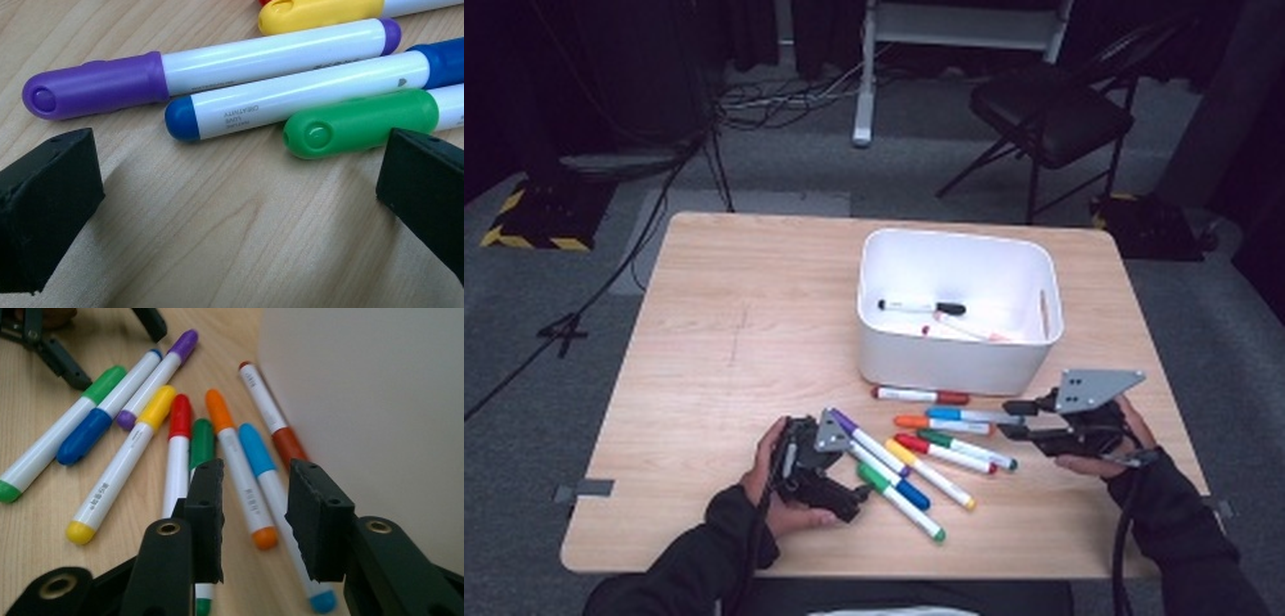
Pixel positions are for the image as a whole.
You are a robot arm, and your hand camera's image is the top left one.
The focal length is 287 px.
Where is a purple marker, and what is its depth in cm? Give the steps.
Pixel: (206, 74)
Edges: (23, 99), (396, 37)
Size in the image = sqrt((396 - 23)**2 + (99 - 37)**2) = 378 px
Physical size ~ 13.2 cm
Depth = focal length * physical size / size in the image = 287 * 13.2 / 378 = 10.0 cm
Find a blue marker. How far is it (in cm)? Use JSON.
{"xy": [298, 96], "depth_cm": 9.4}
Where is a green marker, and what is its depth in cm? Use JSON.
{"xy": [364, 121], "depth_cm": 8.8}
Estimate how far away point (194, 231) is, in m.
0.091
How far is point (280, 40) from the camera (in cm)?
10.2
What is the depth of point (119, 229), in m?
0.091
